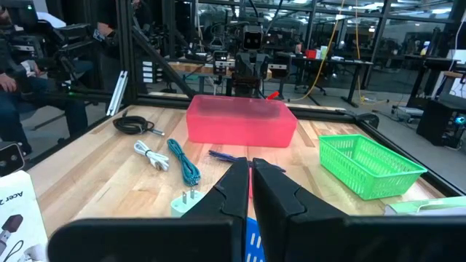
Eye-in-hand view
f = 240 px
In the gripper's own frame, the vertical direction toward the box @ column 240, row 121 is down.
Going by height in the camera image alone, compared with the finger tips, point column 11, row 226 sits lower.
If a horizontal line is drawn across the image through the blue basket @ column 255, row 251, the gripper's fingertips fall above it.
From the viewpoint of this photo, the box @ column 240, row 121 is 52.5 cm away.
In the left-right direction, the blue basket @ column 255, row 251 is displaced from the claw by 1.4 cm right.
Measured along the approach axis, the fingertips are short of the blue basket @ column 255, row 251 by 8.6 cm.
